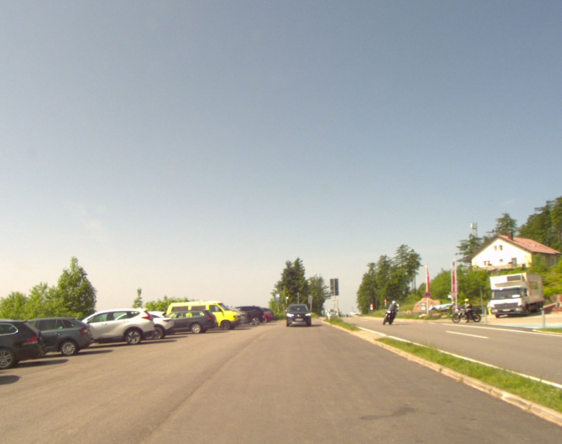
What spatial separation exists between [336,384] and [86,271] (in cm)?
2109

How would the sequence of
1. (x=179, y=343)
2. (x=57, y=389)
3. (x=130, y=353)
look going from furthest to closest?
1. (x=179, y=343)
2. (x=130, y=353)
3. (x=57, y=389)

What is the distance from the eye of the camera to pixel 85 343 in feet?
42.4

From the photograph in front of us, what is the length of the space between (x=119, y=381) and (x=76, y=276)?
1750cm

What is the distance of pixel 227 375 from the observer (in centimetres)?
867

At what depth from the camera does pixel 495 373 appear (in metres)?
8.71

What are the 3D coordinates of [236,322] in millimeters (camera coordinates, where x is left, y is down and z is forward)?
(2997, 6418, 24847)

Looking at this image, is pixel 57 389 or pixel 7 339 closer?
pixel 57 389

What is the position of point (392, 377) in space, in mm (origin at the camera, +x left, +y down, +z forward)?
(-2333, 3318, 8421)

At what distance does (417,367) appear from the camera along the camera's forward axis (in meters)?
9.71

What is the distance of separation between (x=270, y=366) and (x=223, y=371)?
1402mm

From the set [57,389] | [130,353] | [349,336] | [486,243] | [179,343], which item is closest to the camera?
[57,389]

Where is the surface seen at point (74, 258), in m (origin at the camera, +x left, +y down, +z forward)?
(12.97, 2.14, 23.28)

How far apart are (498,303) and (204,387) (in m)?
35.4

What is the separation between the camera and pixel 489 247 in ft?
279

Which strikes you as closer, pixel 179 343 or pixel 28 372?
pixel 28 372

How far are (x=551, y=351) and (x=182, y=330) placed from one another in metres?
16.9

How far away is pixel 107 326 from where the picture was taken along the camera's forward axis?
15.8 metres

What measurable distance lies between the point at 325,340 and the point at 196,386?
10305 mm

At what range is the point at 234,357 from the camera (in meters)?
11.7

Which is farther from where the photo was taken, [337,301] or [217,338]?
[337,301]

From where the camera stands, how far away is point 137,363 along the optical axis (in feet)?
35.8

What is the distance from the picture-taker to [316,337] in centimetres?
1821
